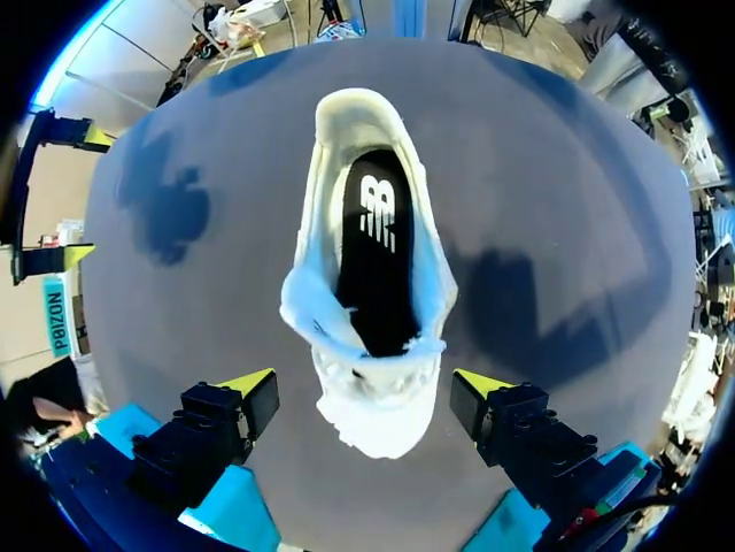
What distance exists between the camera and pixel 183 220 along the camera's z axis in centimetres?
24.9

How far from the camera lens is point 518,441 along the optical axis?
4.8cm

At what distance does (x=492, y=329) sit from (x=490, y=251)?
0.08 m

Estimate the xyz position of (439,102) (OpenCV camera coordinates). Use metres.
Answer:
(0.080, -0.194, 0.203)

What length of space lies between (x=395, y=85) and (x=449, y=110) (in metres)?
0.07

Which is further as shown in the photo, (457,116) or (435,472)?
(435,472)

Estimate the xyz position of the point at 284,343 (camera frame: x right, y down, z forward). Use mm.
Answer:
(-85, 65, 239)

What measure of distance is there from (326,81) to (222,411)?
32.1 cm

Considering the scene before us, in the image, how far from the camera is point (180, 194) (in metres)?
0.25

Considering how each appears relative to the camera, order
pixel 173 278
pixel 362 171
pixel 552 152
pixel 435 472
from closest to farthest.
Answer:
pixel 362 171, pixel 552 152, pixel 435 472, pixel 173 278

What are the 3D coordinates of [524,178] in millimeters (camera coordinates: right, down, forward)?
(165, -107, 198)

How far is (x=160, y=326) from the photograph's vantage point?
26.7 centimetres

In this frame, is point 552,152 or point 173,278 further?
point 173,278

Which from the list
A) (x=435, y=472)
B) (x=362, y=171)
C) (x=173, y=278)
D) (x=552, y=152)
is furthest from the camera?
(x=173, y=278)

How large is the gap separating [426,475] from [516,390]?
265 mm

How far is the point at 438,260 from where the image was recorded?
0.12 metres

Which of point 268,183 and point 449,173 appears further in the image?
point 268,183

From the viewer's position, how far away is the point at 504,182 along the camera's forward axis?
0.20m

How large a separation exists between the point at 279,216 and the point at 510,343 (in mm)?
269

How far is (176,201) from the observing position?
9.82 inches

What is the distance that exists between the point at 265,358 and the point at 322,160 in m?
0.21

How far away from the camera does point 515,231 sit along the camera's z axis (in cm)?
20.4

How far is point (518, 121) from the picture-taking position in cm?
19.2
